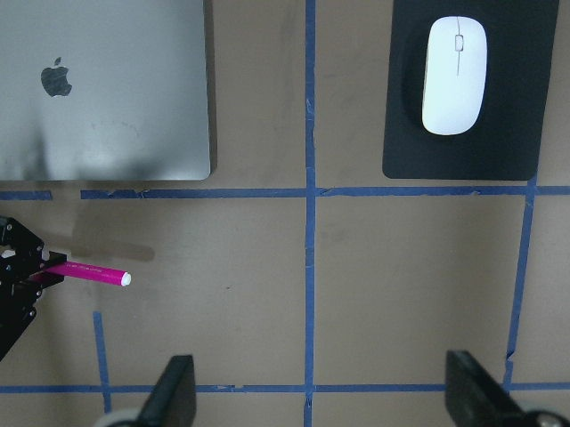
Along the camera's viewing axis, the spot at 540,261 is 46.3 centimetres out.
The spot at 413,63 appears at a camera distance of 41.9 centimetres.
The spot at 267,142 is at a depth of 43.7 centimetres.
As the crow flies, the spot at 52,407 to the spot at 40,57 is 41.0 centimetres.
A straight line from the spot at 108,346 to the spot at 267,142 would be 30.5 centimetres long.
